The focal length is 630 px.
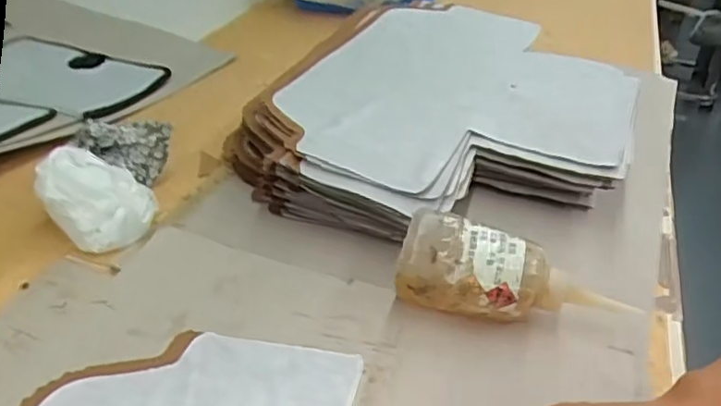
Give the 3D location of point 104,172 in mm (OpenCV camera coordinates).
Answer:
(-195, -23, 499)

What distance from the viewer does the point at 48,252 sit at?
19.19 inches

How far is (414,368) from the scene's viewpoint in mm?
403

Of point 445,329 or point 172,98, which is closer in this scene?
point 445,329

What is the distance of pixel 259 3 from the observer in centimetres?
91.0

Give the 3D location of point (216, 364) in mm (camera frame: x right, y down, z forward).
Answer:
(-92, 104, 406)

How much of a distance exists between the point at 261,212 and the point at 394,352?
19.2 cm

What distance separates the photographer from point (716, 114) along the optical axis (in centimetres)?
211.6

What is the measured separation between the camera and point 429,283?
0.416 metres

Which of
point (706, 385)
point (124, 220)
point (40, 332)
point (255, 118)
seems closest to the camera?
point (706, 385)

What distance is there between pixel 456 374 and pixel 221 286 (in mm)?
179

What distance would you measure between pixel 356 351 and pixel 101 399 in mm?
156

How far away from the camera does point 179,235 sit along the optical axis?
0.499 m

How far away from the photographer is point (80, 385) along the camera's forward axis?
39.2 centimetres

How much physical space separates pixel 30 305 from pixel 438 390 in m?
0.286

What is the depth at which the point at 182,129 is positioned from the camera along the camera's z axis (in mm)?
644

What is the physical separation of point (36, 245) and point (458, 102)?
0.371m

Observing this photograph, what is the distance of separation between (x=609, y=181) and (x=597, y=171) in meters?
0.014

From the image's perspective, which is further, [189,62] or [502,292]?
[189,62]

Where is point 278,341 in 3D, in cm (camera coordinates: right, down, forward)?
(-5.4, 9.2, 42.0)

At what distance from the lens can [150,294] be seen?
45.3cm

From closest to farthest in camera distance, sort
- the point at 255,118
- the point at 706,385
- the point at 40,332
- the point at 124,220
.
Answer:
the point at 706,385
the point at 40,332
the point at 124,220
the point at 255,118

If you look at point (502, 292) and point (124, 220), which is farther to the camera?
point (124, 220)
